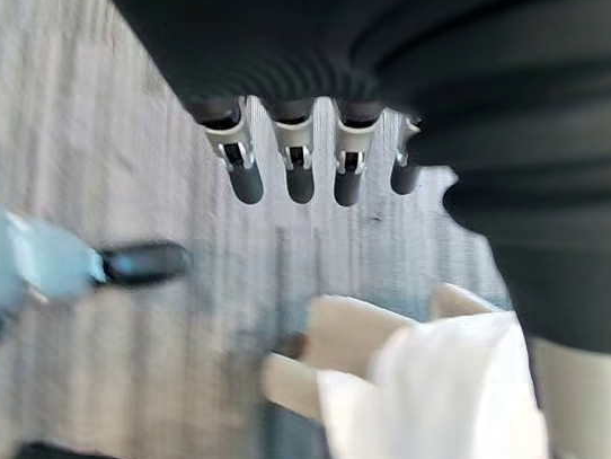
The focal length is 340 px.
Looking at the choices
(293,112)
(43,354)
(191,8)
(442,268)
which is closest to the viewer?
(191,8)

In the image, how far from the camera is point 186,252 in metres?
0.570

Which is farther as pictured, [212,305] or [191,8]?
[212,305]

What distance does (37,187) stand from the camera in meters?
0.531

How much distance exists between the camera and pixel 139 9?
68 millimetres

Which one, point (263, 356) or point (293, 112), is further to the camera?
point (263, 356)

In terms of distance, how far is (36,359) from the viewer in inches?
20.23

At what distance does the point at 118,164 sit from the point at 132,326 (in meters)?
0.256

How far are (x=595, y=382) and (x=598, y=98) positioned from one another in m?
0.050

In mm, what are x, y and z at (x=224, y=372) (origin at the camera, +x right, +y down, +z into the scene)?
(-132, 236, 567)

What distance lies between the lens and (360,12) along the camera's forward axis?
0.057 metres

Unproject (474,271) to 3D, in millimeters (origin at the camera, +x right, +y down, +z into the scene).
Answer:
(355, 88, 703)

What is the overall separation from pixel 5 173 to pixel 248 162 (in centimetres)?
56.5

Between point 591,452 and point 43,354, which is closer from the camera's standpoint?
point 591,452

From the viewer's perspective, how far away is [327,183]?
0.637m

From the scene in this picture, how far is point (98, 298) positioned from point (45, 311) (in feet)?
0.230

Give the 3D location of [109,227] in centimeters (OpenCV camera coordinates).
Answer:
(-30.4, -0.3, 54.8)

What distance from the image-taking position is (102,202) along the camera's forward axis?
0.548m

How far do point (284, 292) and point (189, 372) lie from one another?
195 millimetres

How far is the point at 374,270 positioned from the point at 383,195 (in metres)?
0.146

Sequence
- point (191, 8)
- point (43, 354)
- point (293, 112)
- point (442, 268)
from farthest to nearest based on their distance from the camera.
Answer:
point (442, 268) → point (43, 354) → point (293, 112) → point (191, 8)

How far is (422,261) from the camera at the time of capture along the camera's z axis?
673mm

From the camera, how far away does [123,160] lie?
55.9 cm
